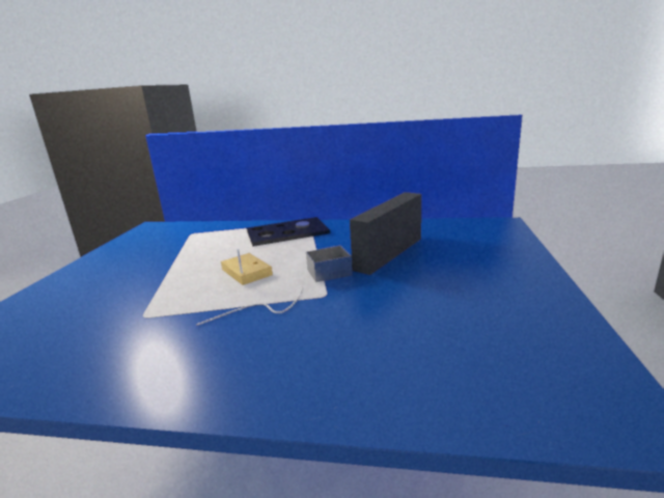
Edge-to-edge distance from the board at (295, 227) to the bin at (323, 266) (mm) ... 204
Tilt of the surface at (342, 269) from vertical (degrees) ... 0
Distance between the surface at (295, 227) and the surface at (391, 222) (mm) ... 344
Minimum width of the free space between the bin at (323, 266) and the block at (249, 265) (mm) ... 76
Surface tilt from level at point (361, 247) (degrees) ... 90
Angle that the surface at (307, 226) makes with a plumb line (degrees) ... 85
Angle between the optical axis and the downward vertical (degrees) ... 68
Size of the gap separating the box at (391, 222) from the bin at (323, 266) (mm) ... 8
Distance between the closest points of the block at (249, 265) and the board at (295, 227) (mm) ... 94
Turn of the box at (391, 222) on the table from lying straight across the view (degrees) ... 53
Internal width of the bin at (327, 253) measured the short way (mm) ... 66
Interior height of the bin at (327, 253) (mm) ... 43
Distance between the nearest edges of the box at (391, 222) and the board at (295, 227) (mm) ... 187
